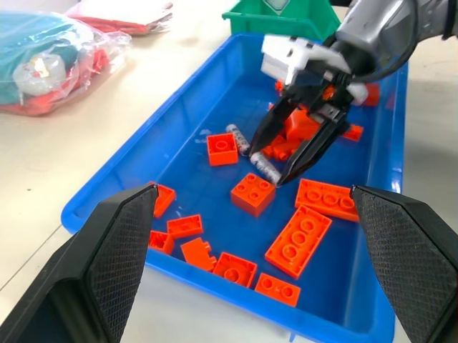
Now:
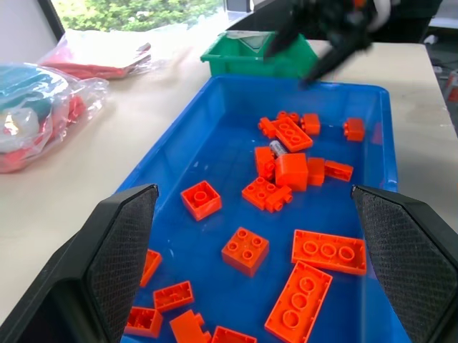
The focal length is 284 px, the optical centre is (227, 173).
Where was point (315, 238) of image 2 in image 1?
[319, 187]
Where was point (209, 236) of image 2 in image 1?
[220, 180]
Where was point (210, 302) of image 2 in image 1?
[218, 233]
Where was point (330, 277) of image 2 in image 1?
[330, 220]
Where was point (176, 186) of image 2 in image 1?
[193, 133]
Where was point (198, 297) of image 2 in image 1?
[207, 228]
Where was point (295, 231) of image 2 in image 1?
[301, 180]
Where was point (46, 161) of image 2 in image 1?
[72, 108]
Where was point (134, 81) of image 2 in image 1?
[157, 38]
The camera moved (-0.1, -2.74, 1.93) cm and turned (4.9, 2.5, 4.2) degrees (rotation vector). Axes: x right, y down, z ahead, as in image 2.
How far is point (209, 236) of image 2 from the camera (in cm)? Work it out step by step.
Match in image 1: (220, 180)
Lens distortion: small
With the camera's turn undone = (220, 180) rotated by (-4.9, -2.5, -4.2) degrees = (209, 205)
Parallax in y = 205 - 236 = -31 px
Pixels from centre = 205 - 173 = 32 px
Depth = (focal length * move down - pixels from centre * move ahead) / parallax = (284 * (-2.74) - 32 * 1.93) / (-31) = (-778.16 - 61.76) / (-31) = -839.92 / (-31) = 27.1 cm
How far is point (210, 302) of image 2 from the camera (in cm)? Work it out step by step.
Match in image 1: (218, 233)
Lens distortion: small
With the camera's turn undone = (218, 233) rotated by (-4.9, -2.5, -4.2) degrees = (211, 260)
Parallax in y = 260 - 302 = -42 px
Pixels from centre = 260 - 173 = 87 px
Depth = (focal length * move down - pixels from centre * move ahead) / parallax = (284 * (-2.74) - 87 * 1.93) / (-42) = (-778.16 - 167.91) / (-42) = -946.07 / (-42) = 22.5 cm
